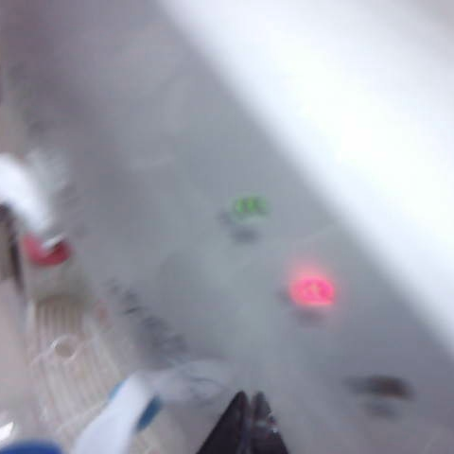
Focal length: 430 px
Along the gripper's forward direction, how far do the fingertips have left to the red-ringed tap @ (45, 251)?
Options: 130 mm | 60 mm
130 mm
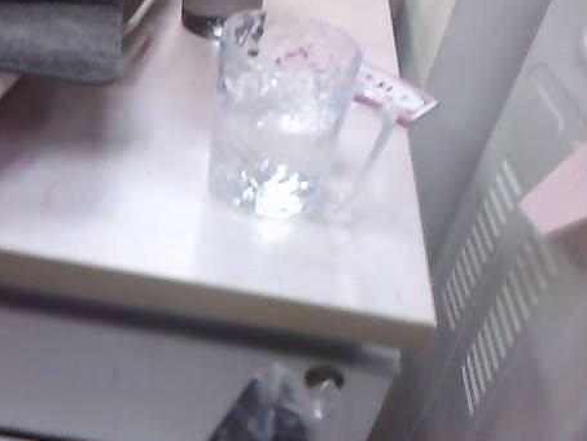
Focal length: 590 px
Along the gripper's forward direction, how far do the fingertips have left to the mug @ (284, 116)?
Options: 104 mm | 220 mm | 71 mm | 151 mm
220 mm
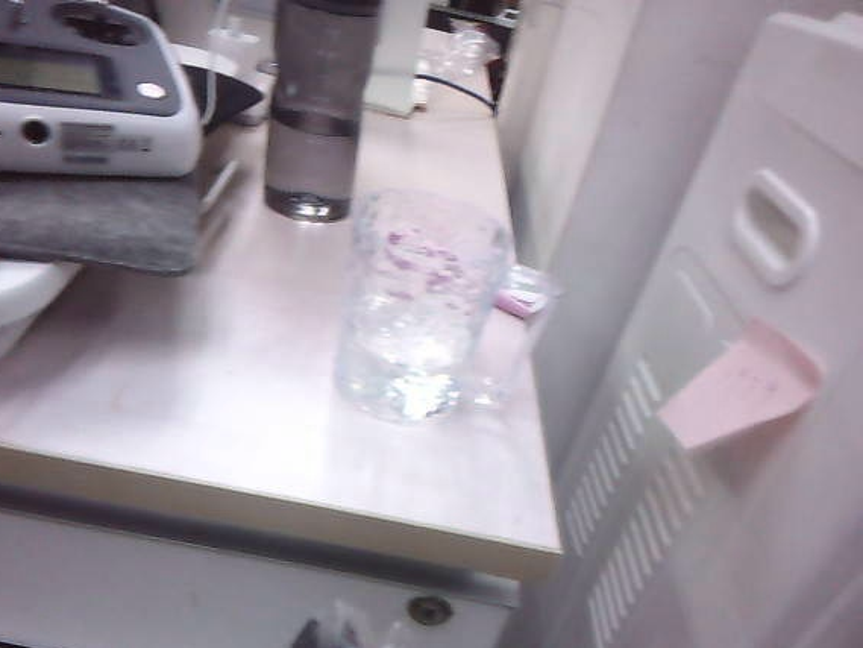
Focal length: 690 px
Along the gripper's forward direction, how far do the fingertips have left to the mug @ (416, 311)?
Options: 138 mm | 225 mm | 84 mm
225 mm
